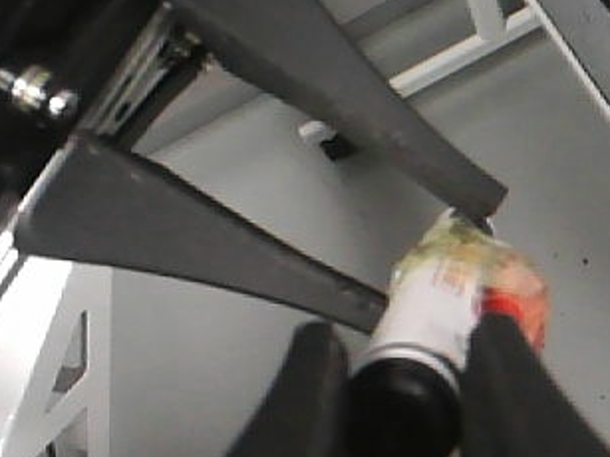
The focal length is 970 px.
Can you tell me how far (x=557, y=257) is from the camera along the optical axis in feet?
4.015

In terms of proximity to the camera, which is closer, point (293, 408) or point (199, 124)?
point (293, 408)

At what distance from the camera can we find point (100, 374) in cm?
58.0

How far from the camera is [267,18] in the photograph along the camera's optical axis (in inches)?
6.70

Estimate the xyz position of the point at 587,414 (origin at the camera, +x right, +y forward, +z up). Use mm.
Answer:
(328, 1135, -216)

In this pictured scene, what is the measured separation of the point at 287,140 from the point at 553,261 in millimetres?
435

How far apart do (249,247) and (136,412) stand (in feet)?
3.995

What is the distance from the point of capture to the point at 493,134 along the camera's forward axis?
4.332 ft

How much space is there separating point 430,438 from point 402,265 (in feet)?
0.165

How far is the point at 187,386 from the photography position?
1333 mm

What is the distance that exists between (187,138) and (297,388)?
55.59 inches

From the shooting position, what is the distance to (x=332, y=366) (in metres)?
0.102

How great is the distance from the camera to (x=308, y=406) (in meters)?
0.093

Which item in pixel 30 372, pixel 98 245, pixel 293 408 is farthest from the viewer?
pixel 30 372

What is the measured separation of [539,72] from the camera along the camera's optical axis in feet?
4.374

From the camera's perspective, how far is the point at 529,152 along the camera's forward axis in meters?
1.293

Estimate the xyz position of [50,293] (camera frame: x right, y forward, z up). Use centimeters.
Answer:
(-13.0, 52.7, -3.2)

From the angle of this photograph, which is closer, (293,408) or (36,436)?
(293,408)

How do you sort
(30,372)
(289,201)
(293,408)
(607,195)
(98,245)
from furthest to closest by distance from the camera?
(289,201)
(607,195)
(30,372)
(98,245)
(293,408)

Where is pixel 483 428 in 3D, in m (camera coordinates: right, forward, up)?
(0.017, 0.092, -0.019)

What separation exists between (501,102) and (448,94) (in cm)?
8.0

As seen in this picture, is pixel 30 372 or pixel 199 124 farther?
pixel 199 124

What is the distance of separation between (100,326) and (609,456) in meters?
0.498
